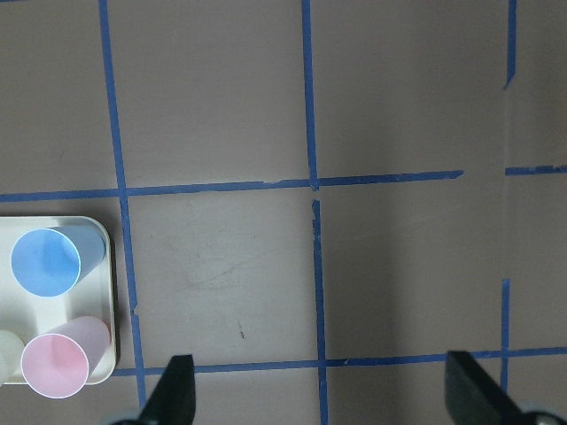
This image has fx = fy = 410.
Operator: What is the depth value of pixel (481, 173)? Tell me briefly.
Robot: Somewhere near 51.1 cm.
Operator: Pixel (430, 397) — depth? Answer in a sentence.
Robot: It's 55.1 cm away.
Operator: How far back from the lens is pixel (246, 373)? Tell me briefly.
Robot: 54.5 cm or so.
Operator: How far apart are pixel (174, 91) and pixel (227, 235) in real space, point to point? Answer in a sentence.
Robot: The distance is about 18.7 cm.
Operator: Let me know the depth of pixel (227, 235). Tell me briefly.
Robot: Approximately 52.2 cm.
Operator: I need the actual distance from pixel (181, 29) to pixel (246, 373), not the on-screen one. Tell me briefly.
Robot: 44.1 cm
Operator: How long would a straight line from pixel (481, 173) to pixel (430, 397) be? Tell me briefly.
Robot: 30.4 cm
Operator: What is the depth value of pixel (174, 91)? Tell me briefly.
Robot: Depth: 49.9 cm.
